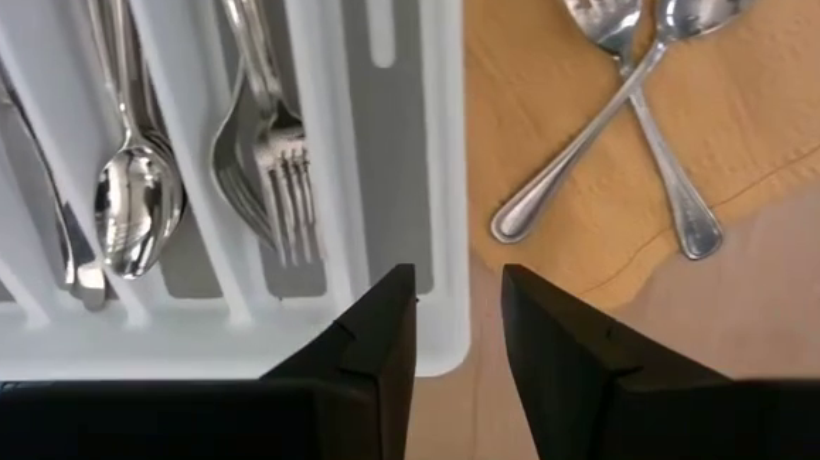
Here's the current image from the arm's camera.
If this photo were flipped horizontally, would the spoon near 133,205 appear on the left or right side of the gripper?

Right

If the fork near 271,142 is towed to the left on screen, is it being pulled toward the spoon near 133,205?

Yes

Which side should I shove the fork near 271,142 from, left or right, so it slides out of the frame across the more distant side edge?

Left

